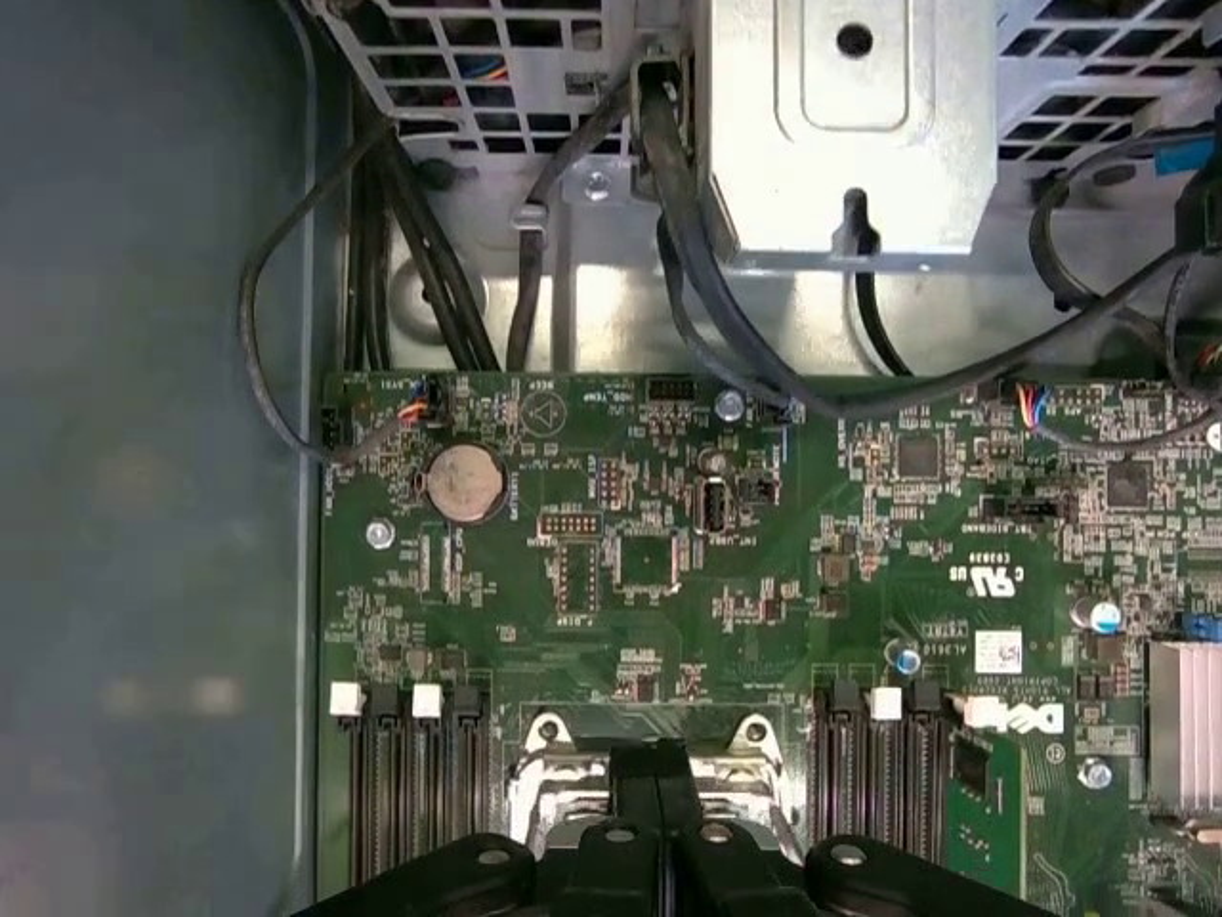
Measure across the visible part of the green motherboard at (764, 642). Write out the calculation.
Physical span: about 22.7 cm
Opposite edges: (319, 632), (1151, 652)
Span in pixels = sqrt((1151 - 319)^2 + (652 - 632)^2) = 832 px
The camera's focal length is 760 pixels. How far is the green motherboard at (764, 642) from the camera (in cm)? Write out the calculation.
Depth = focal length * physical span / span in pixels = 760 * 22.7 / 832 = 20.7 cm
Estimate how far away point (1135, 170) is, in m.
0.216
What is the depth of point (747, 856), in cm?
9.9
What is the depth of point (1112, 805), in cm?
20.4
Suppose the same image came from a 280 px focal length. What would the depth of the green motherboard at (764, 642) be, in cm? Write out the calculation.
Depth = focal length * physical span / span in pixels = 280 * 22.7 / 832 = 7.6 cm
